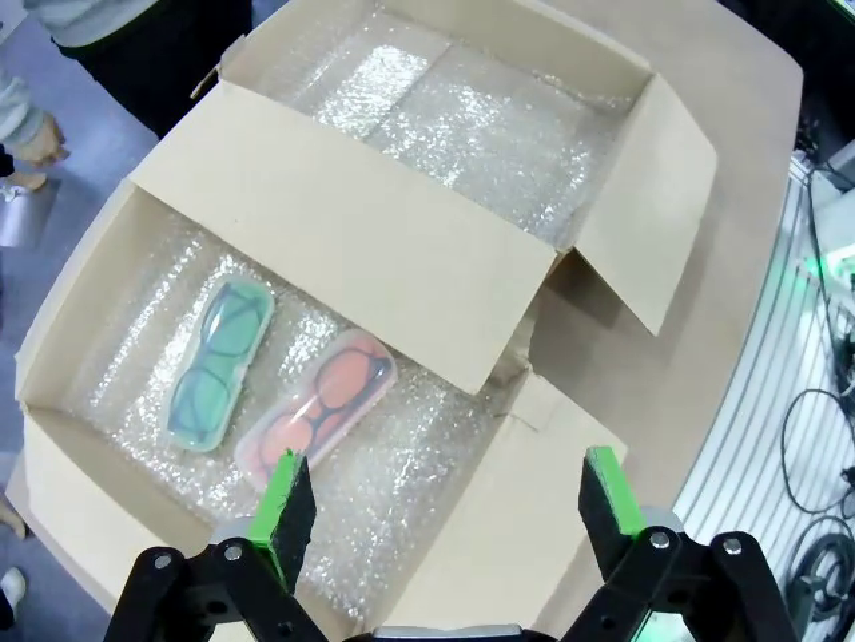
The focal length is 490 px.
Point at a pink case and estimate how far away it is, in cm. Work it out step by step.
Location: (354, 371)
Opposite edges: (292, 390), (342, 438)
Span in pixels = sqrt((342 - 292)**2 + (438 - 390)**2) = 69 px
Actual span ~ 6.2 cm
Depth = focal length * actual span / span in pixels = 490 * 6.2 / 69 = 44.0 cm
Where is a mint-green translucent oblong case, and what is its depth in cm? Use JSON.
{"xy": [233, 324], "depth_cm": 41.0}
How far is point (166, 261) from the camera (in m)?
0.443
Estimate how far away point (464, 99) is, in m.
0.492
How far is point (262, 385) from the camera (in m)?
0.419
